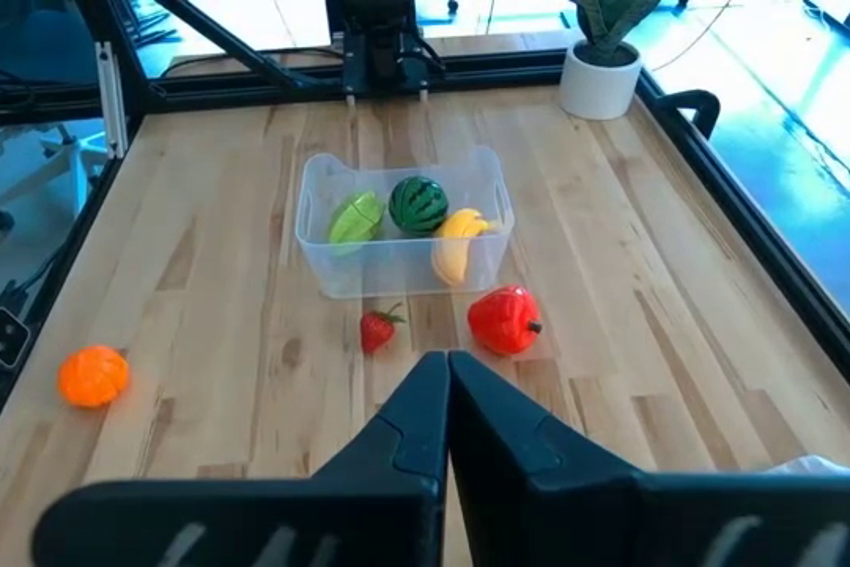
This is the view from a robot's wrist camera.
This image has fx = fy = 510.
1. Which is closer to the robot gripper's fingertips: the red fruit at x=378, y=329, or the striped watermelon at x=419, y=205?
The red fruit.
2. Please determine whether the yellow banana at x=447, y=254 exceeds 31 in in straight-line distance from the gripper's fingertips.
No.
